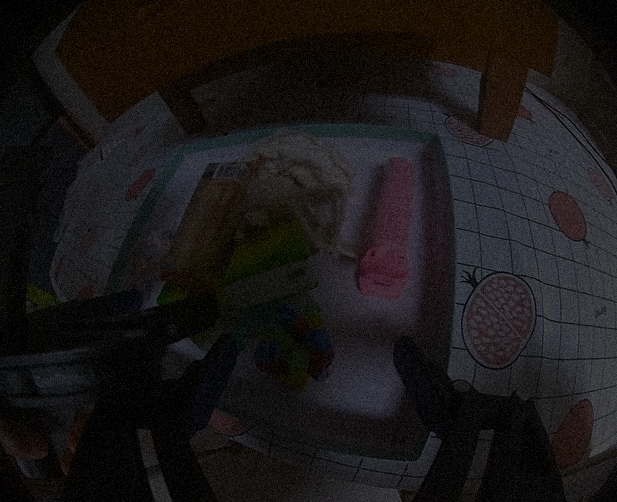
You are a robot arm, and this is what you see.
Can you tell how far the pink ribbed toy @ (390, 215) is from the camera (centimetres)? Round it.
14 centimeters
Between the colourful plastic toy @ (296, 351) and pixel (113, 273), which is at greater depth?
pixel (113, 273)
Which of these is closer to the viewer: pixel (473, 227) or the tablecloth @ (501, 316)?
the tablecloth @ (501, 316)
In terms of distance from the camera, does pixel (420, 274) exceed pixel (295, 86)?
no
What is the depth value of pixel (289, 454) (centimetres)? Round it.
12 centimeters
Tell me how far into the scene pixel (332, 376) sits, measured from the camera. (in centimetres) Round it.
14 centimeters
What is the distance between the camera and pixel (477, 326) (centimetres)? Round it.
13 centimeters
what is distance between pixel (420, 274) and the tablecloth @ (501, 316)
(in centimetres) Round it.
7 centimeters
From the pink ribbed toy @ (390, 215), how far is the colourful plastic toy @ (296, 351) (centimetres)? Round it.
10 centimeters
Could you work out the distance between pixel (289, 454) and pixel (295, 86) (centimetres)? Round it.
47 centimeters
